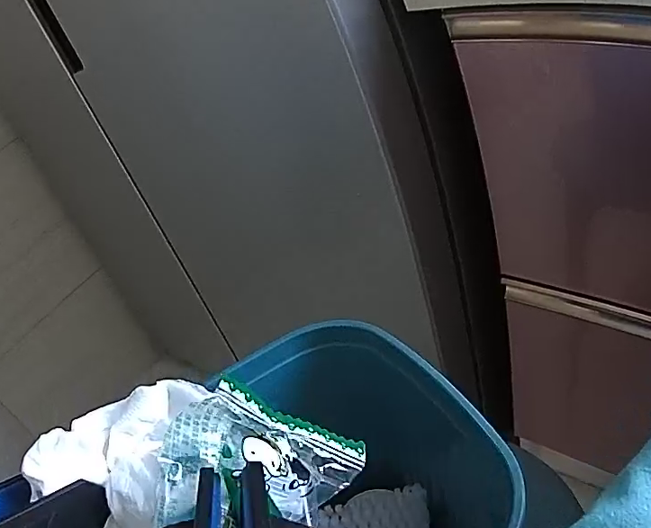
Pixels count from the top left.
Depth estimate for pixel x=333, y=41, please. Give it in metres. Approximately 0.476 metres.
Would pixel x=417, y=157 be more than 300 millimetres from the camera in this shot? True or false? True.
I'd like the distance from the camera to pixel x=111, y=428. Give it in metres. Approximately 0.160 metres.
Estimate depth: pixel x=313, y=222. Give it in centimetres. Approximately 67.0 centimetres.
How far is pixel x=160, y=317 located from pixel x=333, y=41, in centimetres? Approximately 93.9 centimetres.
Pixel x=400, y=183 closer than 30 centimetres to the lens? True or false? False.
